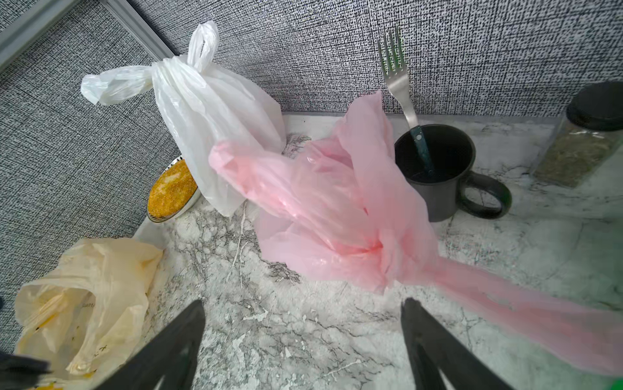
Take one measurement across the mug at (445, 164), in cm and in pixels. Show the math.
Real size ≈ 12.4 cm
Edge pixels: (422, 125), (475, 215)
Size in pixels = √((475 - 422)² + (215 - 125)²) = 104 px
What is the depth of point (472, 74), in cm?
33.2
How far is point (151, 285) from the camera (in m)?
0.506
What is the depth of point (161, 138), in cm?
72.2
